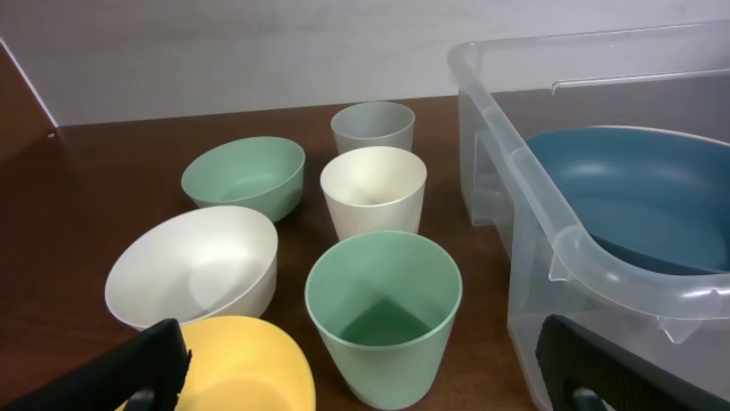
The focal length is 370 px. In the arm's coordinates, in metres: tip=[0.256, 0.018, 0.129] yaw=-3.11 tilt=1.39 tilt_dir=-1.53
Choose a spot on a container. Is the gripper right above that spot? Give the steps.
Container: pixel (593, 263)
Where the gripper would land: below the image
Gap right in the image ≈ 0.075 m
Gap up in the image ≈ 0.030 m
Image right, in the arm's axes = (cos(yaw), sin(yaw)) = (cos(-3.11), sin(-3.11)) = (-1.000, -0.032)
Image up, in the arm's axes = (-sin(yaw), cos(yaw)) = (0.032, -1.000)
Move = gap right * image right + gap up * image up = 0.075 * (-1.000, -0.032) + 0.030 * (0.032, -1.000) = (-0.074, -0.032) m
Goal = tip + move = (0.256, 0.018) + (-0.074, -0.032) = (0.182, -0.014) m
Length of the move = sqrt((-0.074)^2 + (-0.032)^2) = 0.081 m
Lined up (within 0.02 m)? 0.081 >= 0.02, so no
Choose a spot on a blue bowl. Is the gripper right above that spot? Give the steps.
Blue bowl: pixel (639, 194)
Where the gripper would land: below the image
Gap right in the image ≈ 0.231 m
Gap up in the image ≈ 0.209 m
Image right, in the arm's axes = (cos(yaw), sin(yaw)) = (cos(-3.11), sin(-3.11)) = (-1.000, -0.032)
Image up, in the arm's axes = (-sin(yaw), cos(yaw)) = (0.032, -1.000)
Move = gap right * image right + gap up * image up = 0.231 * (-1.000, -0.032) + 0.209 * (0.032, -1.000) = (-0.224, -0.216) m
Goal = tip + move = (0.256, 0.018) + (-0.224, -0.216) = (0.032, -0.198) m
Length of the move = sqrt((-0.224)^2 + (-0.216)^2) = 0.311 m
Lined up (within 0.02 m)? 0.311 >= 0.02, so no
